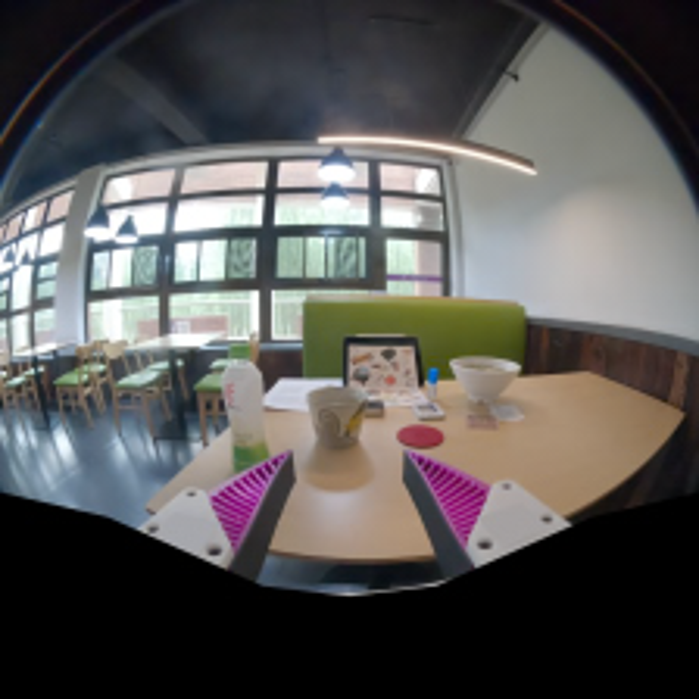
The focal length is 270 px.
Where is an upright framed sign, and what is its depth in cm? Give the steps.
Pixel: (382, 363)
Edges: (344, 365), (419, 365)
Apparent size = 419 − 344 = 75 px
Physical size ≈ 24.0 cm
Distance from the camera = focal length × physical size ÷ apparent size = 270 × 24.0 ÷ 75 = 86.4 cm
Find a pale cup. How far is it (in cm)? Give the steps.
Pixel: (335, 419)
Edges: (313, 418), (360, 418)
Apparent size = 360 − 313 = 47 px
Physical size ≈ 7.8 cm
Distance from the camera = focal length × physical size ÷ apparent size = 270 × 7.8 ÷ 47 = 44.8 cm
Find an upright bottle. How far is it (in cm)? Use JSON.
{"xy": [244, 416], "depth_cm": 34.4}
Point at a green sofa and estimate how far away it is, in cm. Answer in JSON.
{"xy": [410, 322], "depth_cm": 144.0}
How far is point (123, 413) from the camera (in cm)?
228.5
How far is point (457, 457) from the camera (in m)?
0.405
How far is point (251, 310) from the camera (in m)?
3.244
